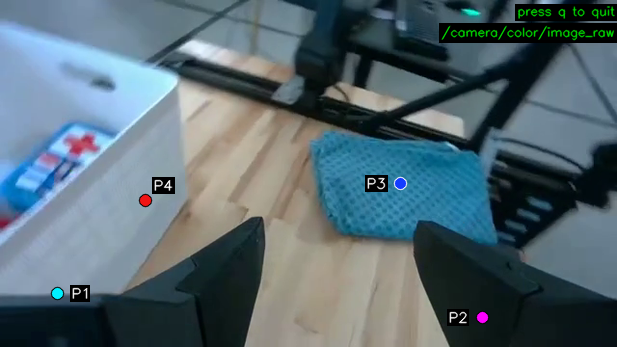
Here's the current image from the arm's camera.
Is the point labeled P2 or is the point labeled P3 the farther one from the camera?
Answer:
The point labeled P3
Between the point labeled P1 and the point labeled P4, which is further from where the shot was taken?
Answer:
The point labeled P4
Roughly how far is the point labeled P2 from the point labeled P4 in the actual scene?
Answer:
~39.7 centimetres
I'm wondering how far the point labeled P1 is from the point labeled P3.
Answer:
~49.3 centimetres
